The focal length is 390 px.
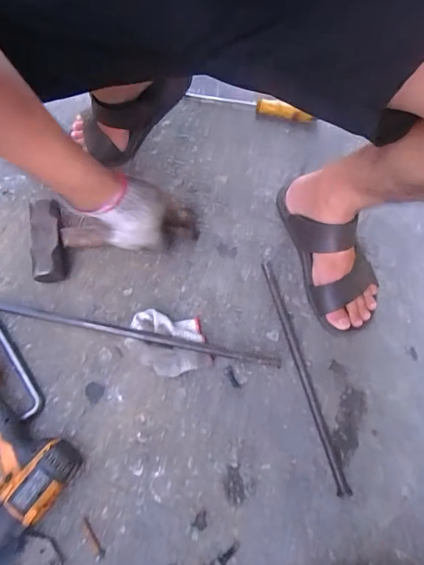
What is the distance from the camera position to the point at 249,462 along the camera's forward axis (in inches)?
21.49

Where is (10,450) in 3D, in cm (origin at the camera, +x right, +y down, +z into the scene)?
(-25.0, 20.8, 46.9)

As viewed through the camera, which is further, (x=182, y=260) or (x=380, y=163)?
(x=182, y=260)

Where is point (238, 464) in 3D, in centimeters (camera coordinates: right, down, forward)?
(3.4, 24.8, 54.3)

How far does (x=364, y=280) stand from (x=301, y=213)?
0.135m

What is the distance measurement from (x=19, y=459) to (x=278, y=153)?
24.14 inches

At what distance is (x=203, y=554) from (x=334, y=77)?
1.854 ft

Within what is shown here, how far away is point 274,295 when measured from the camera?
0.617 meters

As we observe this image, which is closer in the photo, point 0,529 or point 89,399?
point 0,529

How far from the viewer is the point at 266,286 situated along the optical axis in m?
0.621

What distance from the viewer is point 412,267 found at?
66.1 cm

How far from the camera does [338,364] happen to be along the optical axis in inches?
23.59

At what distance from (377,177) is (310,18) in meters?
0.178

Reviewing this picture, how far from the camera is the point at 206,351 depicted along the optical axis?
0.566 m

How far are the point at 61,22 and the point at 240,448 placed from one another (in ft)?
1.923

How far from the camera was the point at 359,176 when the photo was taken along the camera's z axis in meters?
0.470

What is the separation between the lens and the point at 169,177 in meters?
0.659

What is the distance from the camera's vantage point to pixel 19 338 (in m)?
0.555

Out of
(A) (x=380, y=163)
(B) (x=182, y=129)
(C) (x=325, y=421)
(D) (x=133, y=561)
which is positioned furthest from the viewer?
(B) (x=182, y=129)

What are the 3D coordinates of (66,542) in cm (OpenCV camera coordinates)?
(-18.7, 33.3, 49.2)

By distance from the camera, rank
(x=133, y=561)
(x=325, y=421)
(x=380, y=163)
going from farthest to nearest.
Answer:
(x=325, y=421) → (x=133, y=561) → (x=380, y=163)

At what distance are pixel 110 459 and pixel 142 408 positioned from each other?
77 mm

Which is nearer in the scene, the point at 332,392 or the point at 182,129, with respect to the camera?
the point at 332,392
